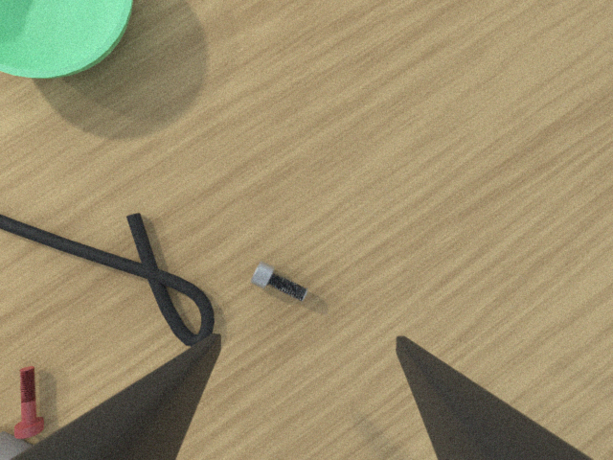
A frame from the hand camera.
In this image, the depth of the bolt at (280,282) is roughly 182 millimetres.
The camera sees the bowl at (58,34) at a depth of 180 millimetres.
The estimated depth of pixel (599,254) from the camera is 205 millimetres.
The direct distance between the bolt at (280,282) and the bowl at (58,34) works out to 164 millimetres.
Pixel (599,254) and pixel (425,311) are 105 millimetres apart.
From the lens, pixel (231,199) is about 190 millimetres away.
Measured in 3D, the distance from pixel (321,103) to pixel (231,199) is 70 millimetres.
